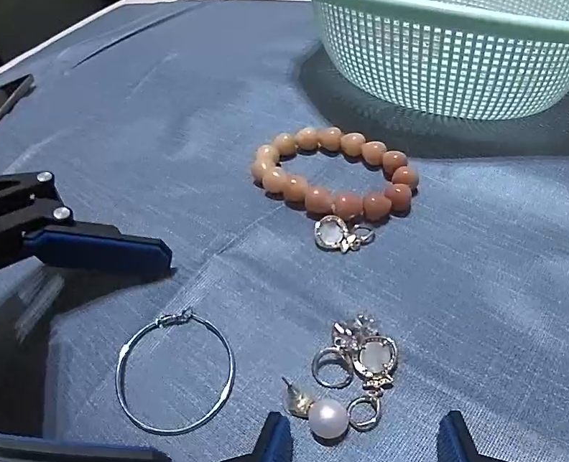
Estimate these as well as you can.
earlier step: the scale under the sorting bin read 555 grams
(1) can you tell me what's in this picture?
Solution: some jewelry, including a beaded bracelet, a hoop and a few pieces with pearly or sparkly parts, lies on a blue cloth near a green plastic basket, with parts of a gripper at the edges.
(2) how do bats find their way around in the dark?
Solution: many bats use echolocation, making sounds and listening for the echoes.
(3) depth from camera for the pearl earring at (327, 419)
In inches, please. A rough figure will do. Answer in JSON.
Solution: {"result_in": 5}
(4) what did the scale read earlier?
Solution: the scale read 555 grams.
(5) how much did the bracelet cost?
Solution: can't tell from a photo
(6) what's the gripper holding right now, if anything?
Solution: nothing, it looks empty
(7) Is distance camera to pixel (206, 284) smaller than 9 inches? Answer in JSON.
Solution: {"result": true}
